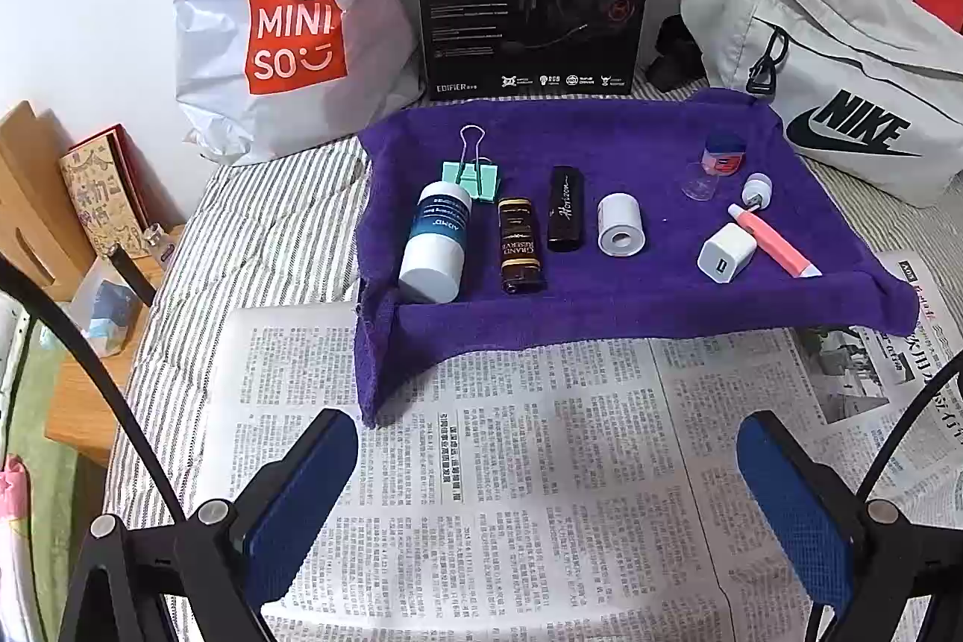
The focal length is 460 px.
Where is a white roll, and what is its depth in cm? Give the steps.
Location: (620, 225)
Endpoints: (621, 193), (621, 257)
Apparent size = 257 - 193 = 64 px
Actual size ≈ 4.2 cm
Distance from the camera = focal length * actual size / apparent size = 460 * 4.2 / 64 = 30.2 cm
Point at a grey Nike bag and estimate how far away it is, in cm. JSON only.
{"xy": [852, 77], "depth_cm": 31.7}
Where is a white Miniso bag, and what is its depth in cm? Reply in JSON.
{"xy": [287, 17], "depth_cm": 26.2}
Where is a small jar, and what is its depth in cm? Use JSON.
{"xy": [724, 153], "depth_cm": 34.1}
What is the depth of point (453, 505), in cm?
20.1
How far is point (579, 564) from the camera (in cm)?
18.3
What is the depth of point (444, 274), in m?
0.248
